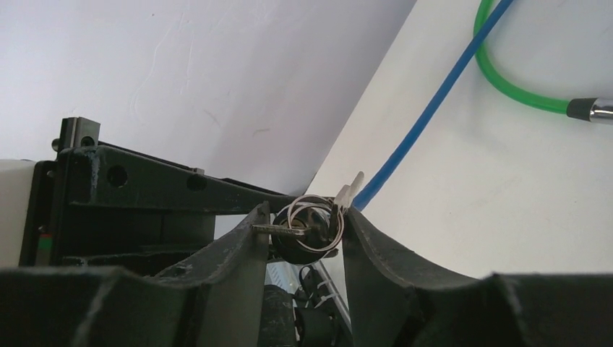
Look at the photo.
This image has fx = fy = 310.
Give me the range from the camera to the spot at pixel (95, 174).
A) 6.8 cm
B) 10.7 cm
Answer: B
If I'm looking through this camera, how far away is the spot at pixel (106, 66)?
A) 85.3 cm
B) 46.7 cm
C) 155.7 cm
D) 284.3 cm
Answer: B
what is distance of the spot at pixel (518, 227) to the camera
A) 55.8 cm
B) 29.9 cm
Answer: B
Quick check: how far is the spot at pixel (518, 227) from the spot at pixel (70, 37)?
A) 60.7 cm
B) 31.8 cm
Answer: A
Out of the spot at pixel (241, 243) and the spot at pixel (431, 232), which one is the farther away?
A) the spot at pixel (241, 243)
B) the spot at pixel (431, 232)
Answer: B
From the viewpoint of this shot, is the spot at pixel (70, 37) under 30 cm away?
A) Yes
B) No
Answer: B
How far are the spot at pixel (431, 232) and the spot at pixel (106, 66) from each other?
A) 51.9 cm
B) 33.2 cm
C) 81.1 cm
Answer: A
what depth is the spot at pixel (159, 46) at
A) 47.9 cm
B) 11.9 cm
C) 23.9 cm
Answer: A
